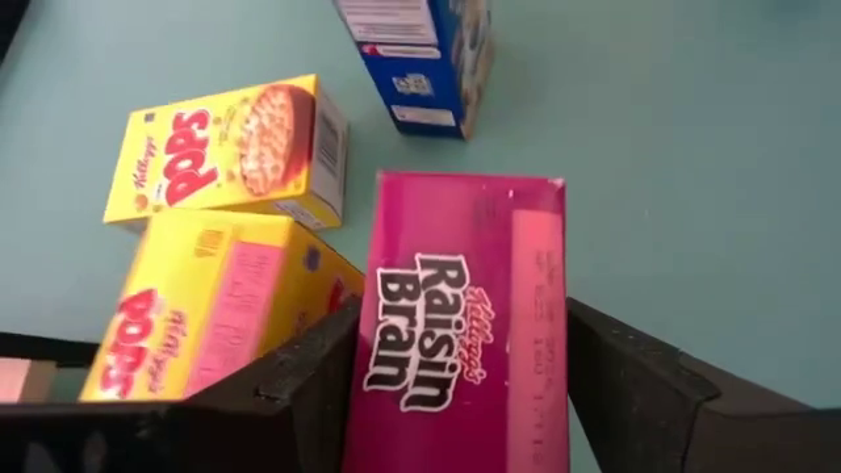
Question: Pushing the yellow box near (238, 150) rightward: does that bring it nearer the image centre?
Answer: yes

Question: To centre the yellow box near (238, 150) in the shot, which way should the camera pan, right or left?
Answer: left

